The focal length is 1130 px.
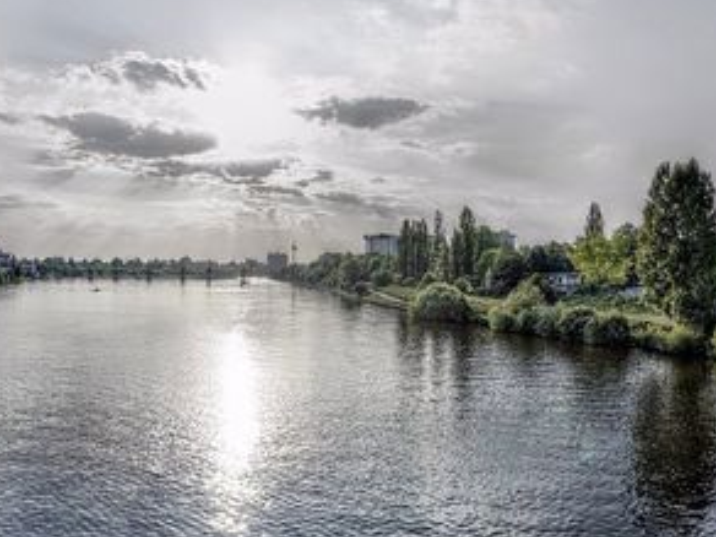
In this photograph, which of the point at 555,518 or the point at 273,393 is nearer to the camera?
the point at 555,518

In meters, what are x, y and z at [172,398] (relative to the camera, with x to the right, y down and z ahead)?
(-6.82, 4.72, 40.74)

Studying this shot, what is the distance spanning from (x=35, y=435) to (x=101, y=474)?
585 centimetres

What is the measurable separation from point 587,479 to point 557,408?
1131cm

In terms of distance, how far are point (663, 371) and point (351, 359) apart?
573 inches

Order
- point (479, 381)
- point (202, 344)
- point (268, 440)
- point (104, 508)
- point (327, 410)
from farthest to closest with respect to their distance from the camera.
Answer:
point (202, 344) → point (479, 381) → point (327, 410) → point (268, 440) → point (104, 508)

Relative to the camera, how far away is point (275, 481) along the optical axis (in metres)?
27.5

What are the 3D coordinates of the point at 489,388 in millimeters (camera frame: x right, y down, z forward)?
(4792, 4597, 45173)

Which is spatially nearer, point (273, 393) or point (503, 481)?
point (503, 481)

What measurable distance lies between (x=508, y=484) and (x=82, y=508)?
33.6 feet

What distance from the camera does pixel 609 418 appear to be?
38.2 m

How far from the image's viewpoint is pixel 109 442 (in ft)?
103

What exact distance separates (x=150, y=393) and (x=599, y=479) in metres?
19.0

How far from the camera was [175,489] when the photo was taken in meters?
26.4

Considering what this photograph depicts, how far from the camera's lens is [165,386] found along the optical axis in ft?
146

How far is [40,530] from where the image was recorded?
22.3 metres

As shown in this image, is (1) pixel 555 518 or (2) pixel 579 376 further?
(2) pixel 579 376

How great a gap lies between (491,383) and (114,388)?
15.0m

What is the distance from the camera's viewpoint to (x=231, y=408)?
126 ft

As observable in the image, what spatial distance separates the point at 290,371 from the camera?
51.3 m

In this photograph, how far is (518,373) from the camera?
5002 cm

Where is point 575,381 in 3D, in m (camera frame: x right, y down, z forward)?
(8.34, 4.46, 47.34)

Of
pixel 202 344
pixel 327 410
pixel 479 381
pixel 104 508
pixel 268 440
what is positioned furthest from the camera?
pixel 202 344
